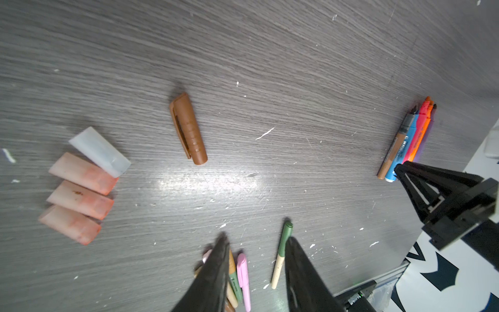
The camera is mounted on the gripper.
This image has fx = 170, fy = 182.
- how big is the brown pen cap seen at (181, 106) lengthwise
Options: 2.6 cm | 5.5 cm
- 5.5 cm
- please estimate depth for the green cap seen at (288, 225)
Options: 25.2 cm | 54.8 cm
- 25.2 cm
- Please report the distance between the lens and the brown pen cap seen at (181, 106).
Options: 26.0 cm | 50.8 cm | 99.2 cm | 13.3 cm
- 13.3 cm
